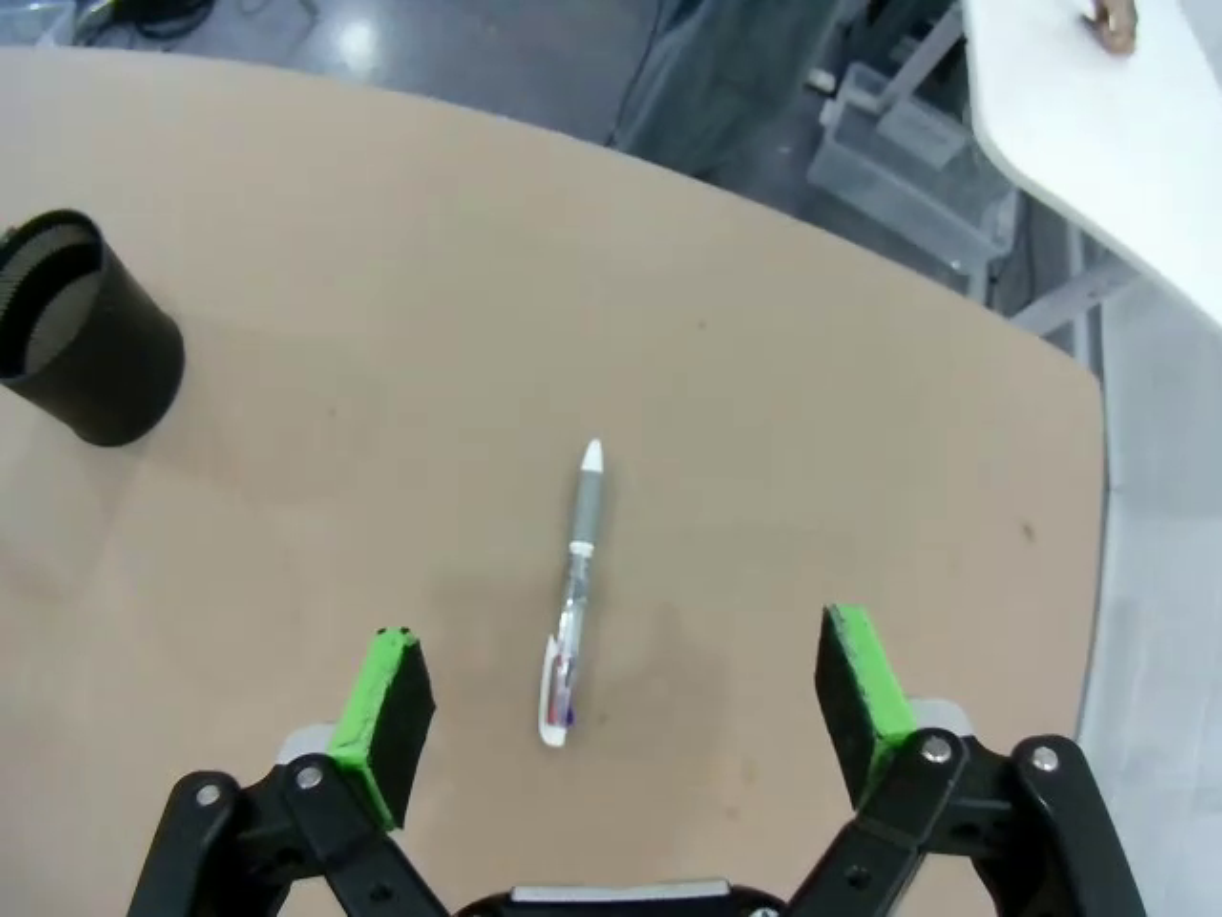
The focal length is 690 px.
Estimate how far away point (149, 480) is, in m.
0.291
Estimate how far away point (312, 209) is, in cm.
34.0
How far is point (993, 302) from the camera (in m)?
1.570
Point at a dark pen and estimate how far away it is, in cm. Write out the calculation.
Location: (575, 583)
Edge pixels: (551, 745), (590, 442)
Size in pixels = √((590 − 551)² + (745 − 442)²) = 305 px
Physical size ≈ 14.2 cm
Distance from the camera = focal length × physical size ÷ size in pixels = 690 × 14.2 ÷ 305 = 32.1 cm
